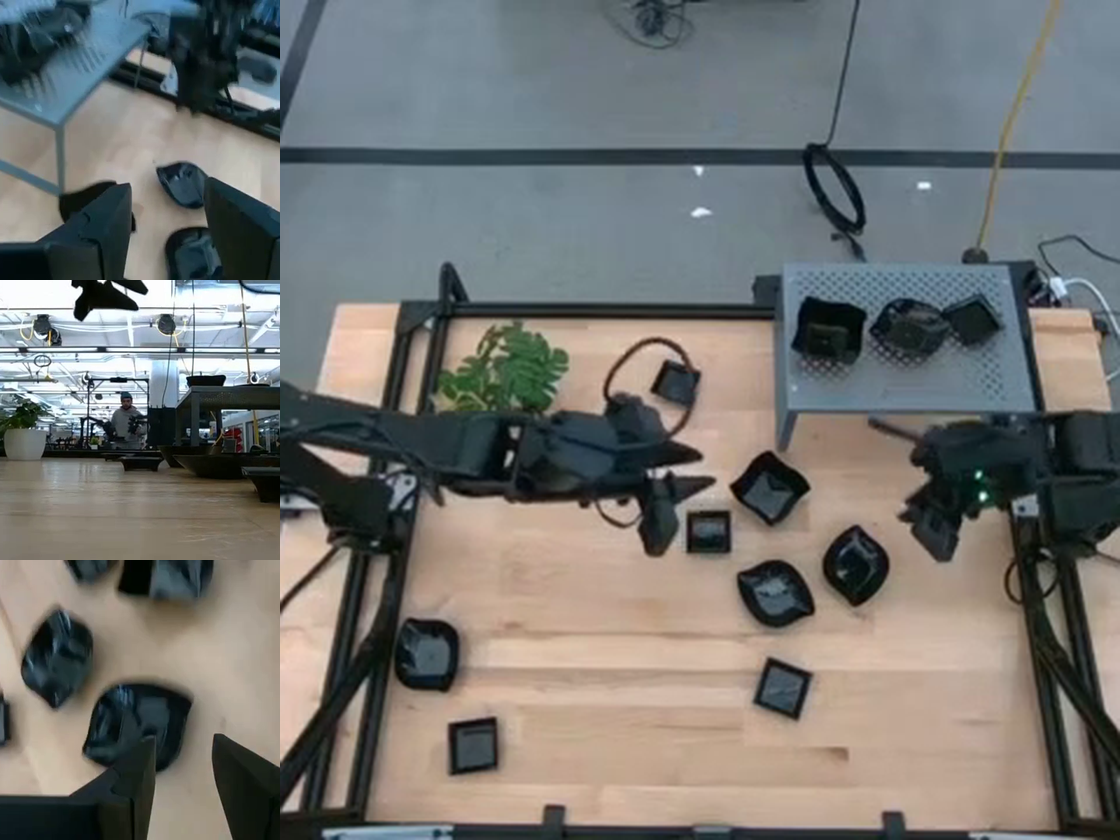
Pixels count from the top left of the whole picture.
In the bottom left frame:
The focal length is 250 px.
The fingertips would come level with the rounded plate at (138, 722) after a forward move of 0.10 m.
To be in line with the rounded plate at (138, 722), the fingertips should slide 0.03 m to the left.
